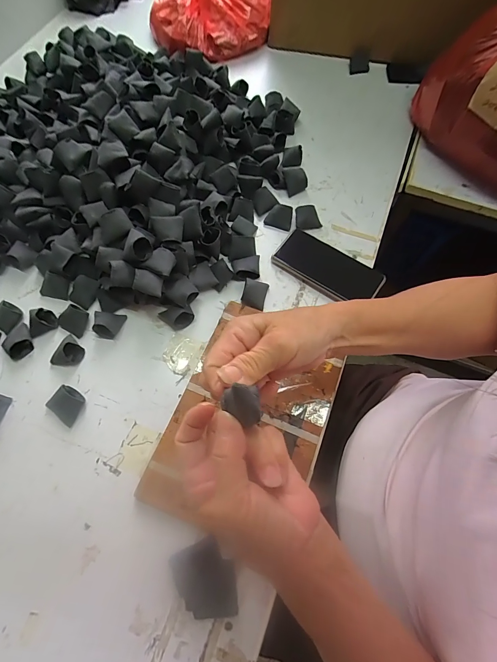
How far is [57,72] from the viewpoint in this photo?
639mm

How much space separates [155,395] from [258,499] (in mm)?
272

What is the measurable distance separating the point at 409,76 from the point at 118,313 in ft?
2.41

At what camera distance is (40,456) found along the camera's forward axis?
1.310 ft

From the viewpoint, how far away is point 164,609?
344 mm

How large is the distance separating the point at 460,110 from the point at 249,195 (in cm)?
34.7

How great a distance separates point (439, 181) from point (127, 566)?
729mm

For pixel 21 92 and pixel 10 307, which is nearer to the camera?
pixel 10 307

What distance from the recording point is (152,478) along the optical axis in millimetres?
376

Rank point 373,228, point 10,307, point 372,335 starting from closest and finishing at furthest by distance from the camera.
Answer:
point 372,335
point 10,307
point 373,228

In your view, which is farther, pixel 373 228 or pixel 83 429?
pixel 373 228

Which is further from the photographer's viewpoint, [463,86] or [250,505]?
[463,86]

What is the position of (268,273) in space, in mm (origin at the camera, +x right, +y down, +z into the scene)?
(32, -90, 506)

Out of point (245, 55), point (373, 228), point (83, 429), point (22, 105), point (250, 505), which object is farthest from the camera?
point (245, 55)

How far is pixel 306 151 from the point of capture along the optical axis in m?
0.60

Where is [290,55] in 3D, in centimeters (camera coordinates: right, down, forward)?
(9.3, -60.6, 71.4)

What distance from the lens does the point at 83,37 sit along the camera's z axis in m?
0.66

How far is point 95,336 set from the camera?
45.8cm

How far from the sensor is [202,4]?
67.8cm

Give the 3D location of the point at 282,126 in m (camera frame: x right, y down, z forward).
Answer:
(0.063, -0.382, 0.606)

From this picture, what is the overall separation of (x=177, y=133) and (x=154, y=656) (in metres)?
0.66

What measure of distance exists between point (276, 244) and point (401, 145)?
1.133 feet

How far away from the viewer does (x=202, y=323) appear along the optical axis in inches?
18.56
